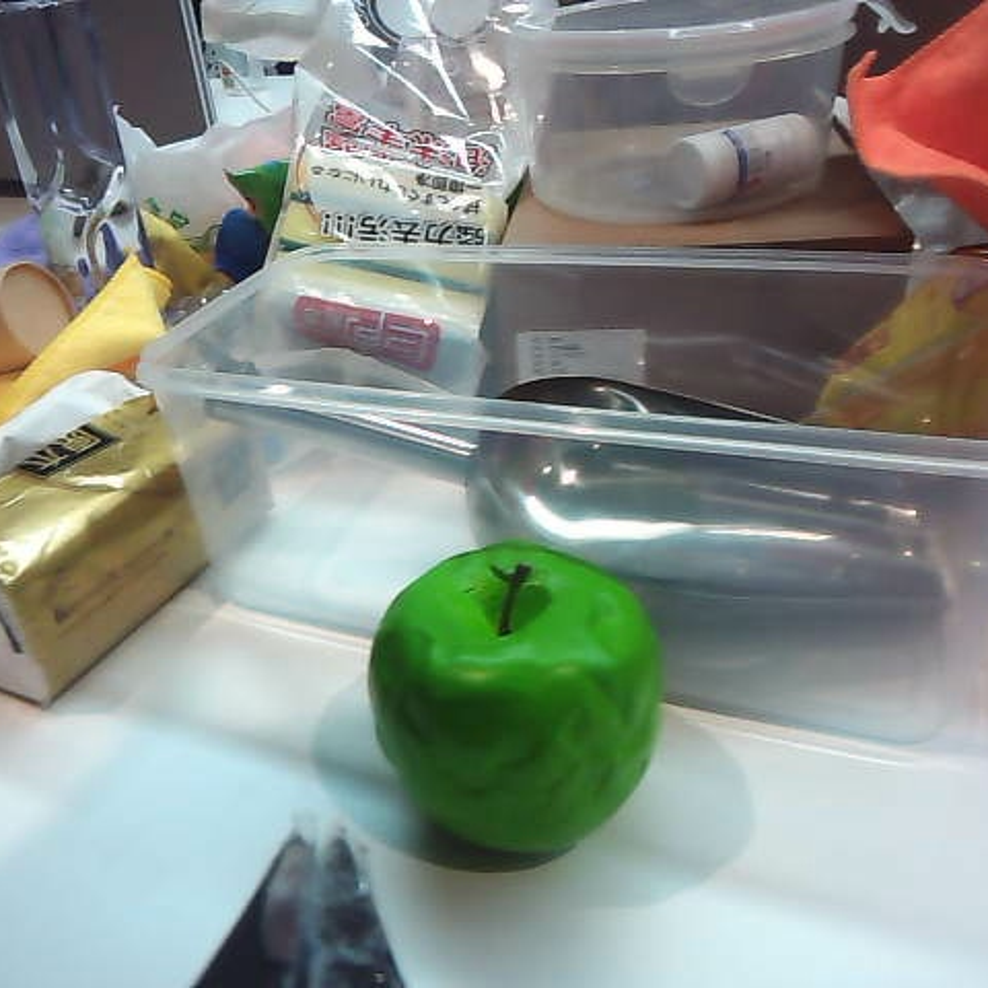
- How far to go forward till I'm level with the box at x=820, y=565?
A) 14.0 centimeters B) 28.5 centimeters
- A
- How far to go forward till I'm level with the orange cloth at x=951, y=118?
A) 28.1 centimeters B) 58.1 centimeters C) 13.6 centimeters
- A
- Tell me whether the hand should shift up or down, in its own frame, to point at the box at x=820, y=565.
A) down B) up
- A
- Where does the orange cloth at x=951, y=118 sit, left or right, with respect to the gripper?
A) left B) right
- B
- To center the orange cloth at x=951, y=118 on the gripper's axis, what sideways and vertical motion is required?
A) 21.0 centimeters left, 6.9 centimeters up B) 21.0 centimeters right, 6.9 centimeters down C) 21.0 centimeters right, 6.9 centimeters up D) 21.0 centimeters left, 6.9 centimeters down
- C
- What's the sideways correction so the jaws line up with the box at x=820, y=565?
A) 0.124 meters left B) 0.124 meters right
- B
